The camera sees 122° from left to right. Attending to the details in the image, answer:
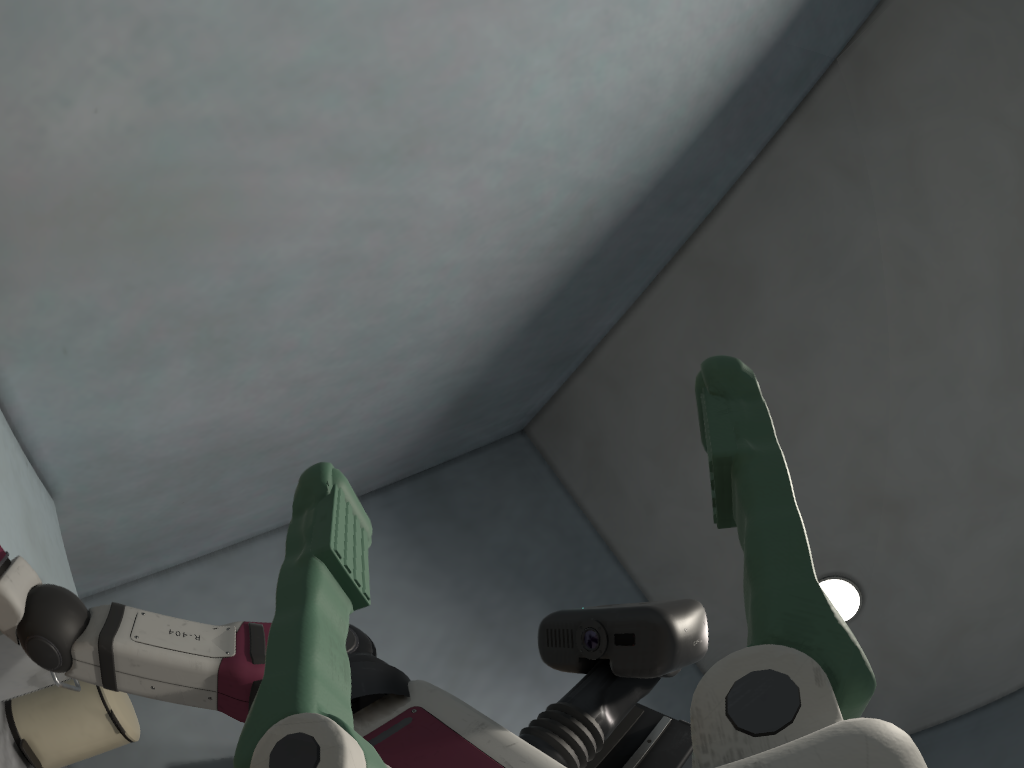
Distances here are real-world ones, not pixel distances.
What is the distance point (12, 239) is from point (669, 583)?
8.585 ft

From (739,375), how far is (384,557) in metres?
1.932

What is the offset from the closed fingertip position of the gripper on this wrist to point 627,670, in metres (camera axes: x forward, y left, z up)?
(0.238, -0.102, -0.238)

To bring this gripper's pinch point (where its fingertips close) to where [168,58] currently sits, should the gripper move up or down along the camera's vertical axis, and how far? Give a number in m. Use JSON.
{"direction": "up", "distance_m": 0.384}

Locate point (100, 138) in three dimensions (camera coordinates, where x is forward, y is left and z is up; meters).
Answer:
(0.363, 0.481, 0.287)

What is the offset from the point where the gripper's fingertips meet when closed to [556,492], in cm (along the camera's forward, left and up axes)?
(236.1, -23.3, -55.4)

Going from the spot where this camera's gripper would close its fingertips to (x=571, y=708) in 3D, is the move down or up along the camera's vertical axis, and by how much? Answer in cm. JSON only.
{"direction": "down", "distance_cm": 26.3}

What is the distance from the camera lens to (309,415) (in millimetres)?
1182

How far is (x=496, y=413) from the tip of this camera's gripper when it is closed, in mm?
2011

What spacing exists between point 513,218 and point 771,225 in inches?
43.78

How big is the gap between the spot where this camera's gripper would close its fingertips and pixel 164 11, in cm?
58.1

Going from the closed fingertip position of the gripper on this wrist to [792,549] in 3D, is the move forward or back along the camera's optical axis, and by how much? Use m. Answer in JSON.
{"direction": "back", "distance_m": 0.070}

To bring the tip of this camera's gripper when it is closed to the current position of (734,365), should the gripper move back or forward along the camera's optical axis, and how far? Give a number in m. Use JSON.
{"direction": "back", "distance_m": 0.022}

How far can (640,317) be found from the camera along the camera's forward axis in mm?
2029

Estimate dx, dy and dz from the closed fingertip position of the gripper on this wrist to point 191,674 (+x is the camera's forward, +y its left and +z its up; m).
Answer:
(0.172, 0.288, -0.239)

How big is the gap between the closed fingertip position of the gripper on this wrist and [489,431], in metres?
2.187

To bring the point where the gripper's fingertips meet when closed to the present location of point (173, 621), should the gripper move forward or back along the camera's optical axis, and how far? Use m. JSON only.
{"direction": "forward", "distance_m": 0.207}

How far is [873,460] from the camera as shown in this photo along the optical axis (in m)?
1.437

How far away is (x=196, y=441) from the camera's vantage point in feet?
3.095

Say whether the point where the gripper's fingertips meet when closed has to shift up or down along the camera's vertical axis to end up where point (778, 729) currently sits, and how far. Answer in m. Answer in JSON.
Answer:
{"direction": "down", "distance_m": 0.019}
